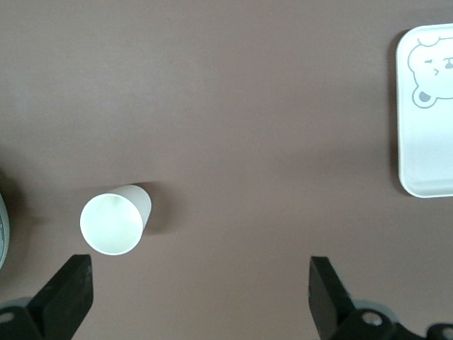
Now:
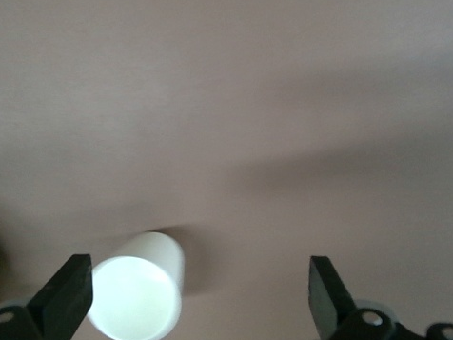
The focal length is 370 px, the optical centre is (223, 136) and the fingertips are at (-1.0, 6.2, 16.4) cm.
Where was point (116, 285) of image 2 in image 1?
[100, 213]
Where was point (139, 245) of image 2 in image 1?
[121, 190]
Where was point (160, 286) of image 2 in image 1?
[131, 217]
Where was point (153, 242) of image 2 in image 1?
[131, 190]
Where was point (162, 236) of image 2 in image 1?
[138, 188]
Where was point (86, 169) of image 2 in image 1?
[87, 135]
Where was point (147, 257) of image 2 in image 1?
[126, 197]
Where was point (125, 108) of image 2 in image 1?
[118, 92]
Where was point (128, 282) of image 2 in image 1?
[110, 212]
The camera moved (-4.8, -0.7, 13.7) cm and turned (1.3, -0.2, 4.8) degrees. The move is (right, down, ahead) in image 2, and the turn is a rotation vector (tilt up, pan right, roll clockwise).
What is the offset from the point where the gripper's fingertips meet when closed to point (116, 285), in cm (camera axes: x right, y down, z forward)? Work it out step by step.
Same point in image 1: (100, 213)
Lens distortion: small
Corrected for the turn = (100, 213) rotated by (-1.3, 0.2, -4.8) degrees = (108, 232)
Shift in y = 232 - 285 = -53 px
Pixels from centre = 232 - 136 = 96 px
Depth = (focal length × move down - pixels from centre × move ahead) / shift = (370 × (-0.7) - 96 × 13.7) / (-53) = (-259 - 1315.2) / (-53) = -1574.2 / (-53) = 29.7 cm
Right of the camera = (x - centre x) × depth / focal length = (116 - 223) × 29.7 / 370 = -8.6 cm
Down from the camera = (y - centre y) × depth / focal length = (285 - 136) × 29.7 / 370 = 12.0 cm
From the fingertips = (right, down, depth) - fingertips = (-8.6, 12.0, 29.7) - (-1.0, 6.2, 16.4) = (-7.6, 5.8, 13.3) cm
Between the fingers? no
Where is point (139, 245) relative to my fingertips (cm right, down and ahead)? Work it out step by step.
Same point in image 1: (121, 190)
Lens distortion: small
Corrected for the turn = (121, 190) rotated by (-1.3, 0.2, -4.8) degrees = (127, 207)
Shift in y = 207 - 245 = -38 px
Pixels from centre = 207 - 136 = 71 px
Depth = (focal length × move down - pixels from centre × move ahead) / shift = (370 × (-0.7) - 71 × 13.7) / (-38) = (-259 - 972.7) / (-38) = -1231.7 / (-38) = 32.4 cm
Right of the camera = (x - centre x) × depth / focal length = (139 - 223) × 32.4 / 370 = -7.4 cm
Down from the camera = (y - centre y) × depth / focal length = (245 - 136) × 32.4 / 370 = 9.5 cm
From the fingertips = (right, down, depth) - fingertips = (-7.4, 9.5, 32.4) - (-1.0, 6.2, 16.4) = (-6.4, 3.3, 16.0) cm
Between the fingers? no
